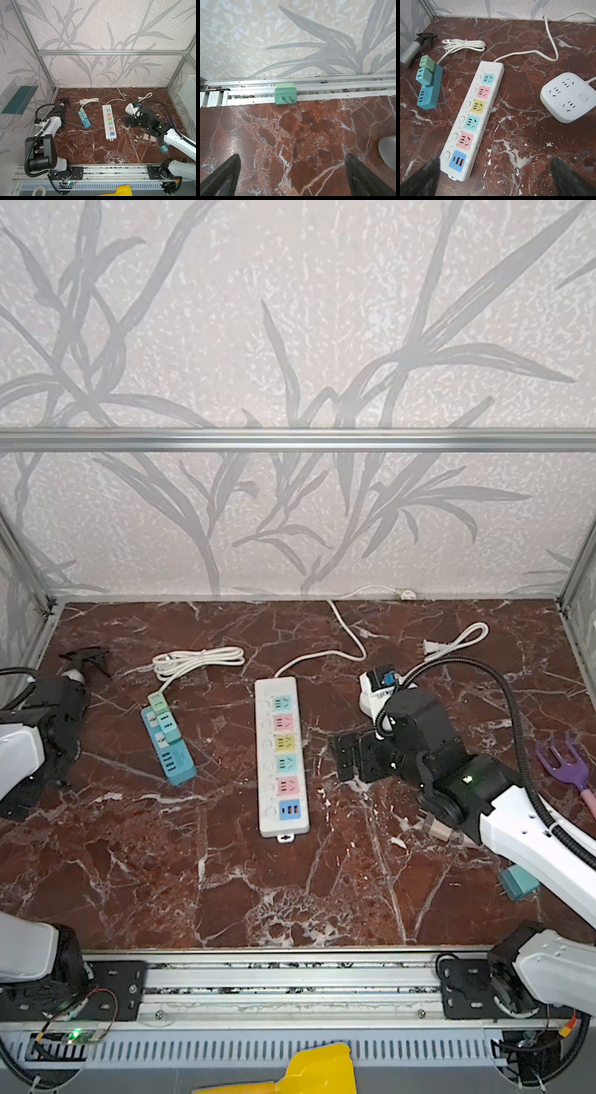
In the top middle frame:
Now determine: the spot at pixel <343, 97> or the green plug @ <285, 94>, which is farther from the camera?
The spot at pixel <343, 97>

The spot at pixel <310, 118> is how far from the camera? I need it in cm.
Roughly 21.0 cm

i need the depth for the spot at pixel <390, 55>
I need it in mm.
Roughly 262 mm

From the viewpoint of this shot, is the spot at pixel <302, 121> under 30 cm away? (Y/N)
Y

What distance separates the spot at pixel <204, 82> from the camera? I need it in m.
Roughly 0.264 m

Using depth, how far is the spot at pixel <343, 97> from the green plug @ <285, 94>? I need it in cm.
Roughly 12.8 cm

